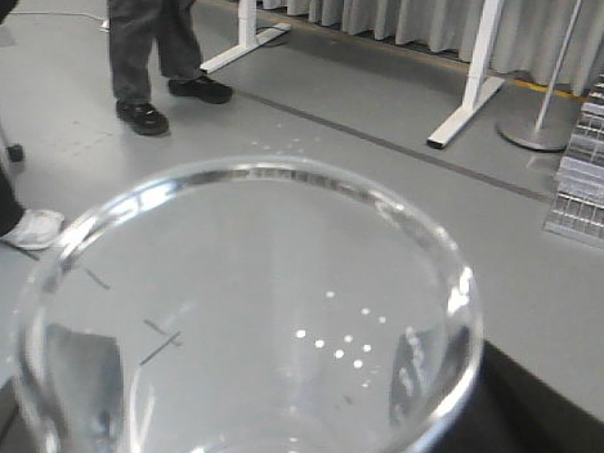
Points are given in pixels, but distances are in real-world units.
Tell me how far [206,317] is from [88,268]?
0.030 m

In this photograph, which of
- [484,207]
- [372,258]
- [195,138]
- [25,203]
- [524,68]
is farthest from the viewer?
[524,68]

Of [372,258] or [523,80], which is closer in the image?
[372,258]

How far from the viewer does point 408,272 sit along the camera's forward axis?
0.113 metres

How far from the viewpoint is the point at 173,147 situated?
2.143 m

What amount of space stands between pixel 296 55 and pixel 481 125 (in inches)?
35.04

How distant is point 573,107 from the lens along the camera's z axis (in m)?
2.533

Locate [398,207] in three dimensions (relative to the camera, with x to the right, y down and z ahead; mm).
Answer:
(17, -3, 117)

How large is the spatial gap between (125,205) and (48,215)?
1667 millimetres

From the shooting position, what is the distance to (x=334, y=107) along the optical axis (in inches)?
96.16

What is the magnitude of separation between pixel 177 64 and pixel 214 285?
91.04 inches

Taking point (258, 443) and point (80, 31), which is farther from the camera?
point (80, 31)

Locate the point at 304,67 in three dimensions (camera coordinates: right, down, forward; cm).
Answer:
(1.0, -68.5, 273.1)

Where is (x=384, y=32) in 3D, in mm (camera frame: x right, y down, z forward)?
(375, -890, 2937)

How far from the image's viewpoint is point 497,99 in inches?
102.29

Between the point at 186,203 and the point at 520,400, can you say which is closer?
the point at 520,400

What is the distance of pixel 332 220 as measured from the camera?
12.1 centimetres

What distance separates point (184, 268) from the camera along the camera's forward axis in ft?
0.415

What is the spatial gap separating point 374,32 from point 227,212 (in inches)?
118.74

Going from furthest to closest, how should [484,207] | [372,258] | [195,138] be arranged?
[195,138]
[484,207]
[372,258]

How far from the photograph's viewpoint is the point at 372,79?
105.09 inches

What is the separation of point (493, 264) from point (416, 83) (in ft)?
3.682

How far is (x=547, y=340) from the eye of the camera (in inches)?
61.77
